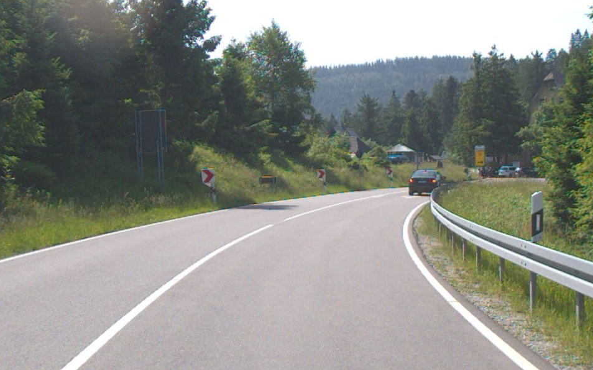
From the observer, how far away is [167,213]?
3294 cm

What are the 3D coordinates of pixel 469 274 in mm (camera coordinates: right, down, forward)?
(2658, 1307, 15529)

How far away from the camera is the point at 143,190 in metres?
38.6

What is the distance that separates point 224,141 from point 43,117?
25.2m

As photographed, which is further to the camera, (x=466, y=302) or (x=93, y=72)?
(x=93, y=72)

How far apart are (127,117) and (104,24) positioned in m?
4.79

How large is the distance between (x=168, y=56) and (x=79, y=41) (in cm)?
770

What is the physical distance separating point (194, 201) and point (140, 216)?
700cm

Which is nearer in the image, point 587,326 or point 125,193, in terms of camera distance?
point 587,326

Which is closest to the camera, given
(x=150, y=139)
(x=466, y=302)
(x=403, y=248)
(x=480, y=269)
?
(x=466, y=302)

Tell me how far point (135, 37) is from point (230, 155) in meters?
14.5

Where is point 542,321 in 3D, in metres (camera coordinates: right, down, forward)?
(2.59, 1.38, 10.69)

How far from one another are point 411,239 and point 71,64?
2191 centimetres

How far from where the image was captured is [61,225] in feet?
73.5

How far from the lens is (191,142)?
48.1m

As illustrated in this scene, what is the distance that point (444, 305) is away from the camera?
11.8 metres

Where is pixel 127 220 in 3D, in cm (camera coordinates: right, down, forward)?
(-484, 95, 2854)

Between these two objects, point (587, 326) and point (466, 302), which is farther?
point (466, 302)

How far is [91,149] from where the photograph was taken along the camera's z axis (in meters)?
41.9

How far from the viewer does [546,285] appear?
12209 mm

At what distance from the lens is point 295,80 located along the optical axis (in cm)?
7834

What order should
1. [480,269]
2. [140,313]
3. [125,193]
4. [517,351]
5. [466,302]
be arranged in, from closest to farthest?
[517,351] → [140,313] → [466,302] → [480,269] → [125,193]

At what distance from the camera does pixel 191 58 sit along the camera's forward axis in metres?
46.2
